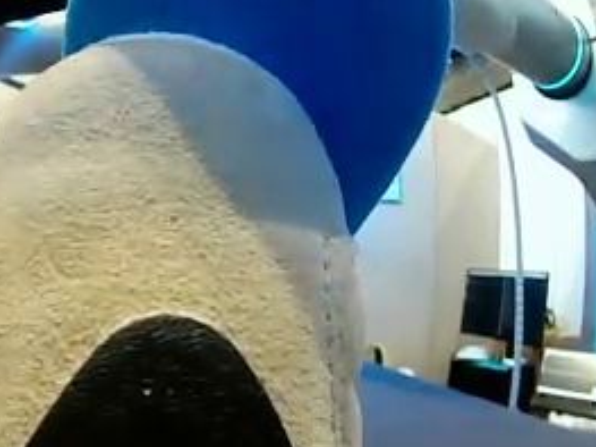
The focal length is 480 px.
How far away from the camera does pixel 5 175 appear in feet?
0.190

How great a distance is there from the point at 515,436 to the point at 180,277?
1.124ft

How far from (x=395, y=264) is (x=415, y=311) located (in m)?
0.288

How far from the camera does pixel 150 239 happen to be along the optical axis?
0.060 meters

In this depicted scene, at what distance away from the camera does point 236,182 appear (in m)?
0.068

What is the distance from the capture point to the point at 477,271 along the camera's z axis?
2647 mm

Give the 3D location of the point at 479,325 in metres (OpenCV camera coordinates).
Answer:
(1.048, 0.506, 2.526)

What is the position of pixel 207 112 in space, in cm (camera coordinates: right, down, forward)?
(-1.3, -1.7, 7.0)

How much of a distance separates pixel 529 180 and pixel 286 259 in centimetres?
357.0

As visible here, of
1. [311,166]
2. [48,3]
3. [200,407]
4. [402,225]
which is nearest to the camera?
[200,407]

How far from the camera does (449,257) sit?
2.688 metres

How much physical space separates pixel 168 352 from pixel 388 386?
1.447 feet

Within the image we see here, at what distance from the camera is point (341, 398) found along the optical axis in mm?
66

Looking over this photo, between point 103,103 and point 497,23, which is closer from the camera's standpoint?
point 103,103

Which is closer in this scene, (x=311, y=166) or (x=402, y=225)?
(x=311, y=166)

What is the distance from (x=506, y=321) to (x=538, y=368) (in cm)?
31.1

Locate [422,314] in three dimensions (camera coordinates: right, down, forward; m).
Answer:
(0.698, 0.455, 2.535)

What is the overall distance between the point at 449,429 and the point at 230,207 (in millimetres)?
318

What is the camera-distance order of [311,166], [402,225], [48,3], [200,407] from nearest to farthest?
[200,407], [311,166], [48,3], [402,225]

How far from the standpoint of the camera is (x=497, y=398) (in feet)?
7.020

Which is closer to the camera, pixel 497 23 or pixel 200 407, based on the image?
pixel 200 407

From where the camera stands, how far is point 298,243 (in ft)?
0.231

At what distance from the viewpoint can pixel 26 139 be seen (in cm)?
6.0
